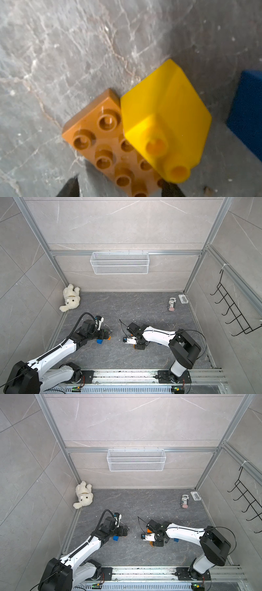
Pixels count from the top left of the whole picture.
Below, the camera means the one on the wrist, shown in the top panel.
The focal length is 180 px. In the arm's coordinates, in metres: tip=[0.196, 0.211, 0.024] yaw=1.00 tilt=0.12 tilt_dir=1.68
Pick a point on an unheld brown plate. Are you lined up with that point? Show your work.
Unheld brown plate: at (107, 144)
Where the gripper would land: (124, 187)
Error right in the image ≈ -0.009 m
Error up in the image ≈ 0.029 m
Image right, in the arm's axes = (cos(yaw), sin(yaw)) = (cos(1.00), sin(1.00)) = (0.540, 0.841)
Image up, in the arm's axes = (-sin(yaw), cos(yaw)) = (-0.841, 0.540)
Move = error right × image right + error up × image up = -0.009 × (0.540, 0.841) + 0.029 × (-0.841, 0.540) = (-0.029, 0.008) m
New position = tip + move = (0.196, 0.211) + (-0.029, 0.008) = (0.167, 0.219) m
Distance to move = √((-0.029)² + 0.008²) = 0.030 m
Lined up (within 0.02 m)? 0.030 ≥ 0.02, so no
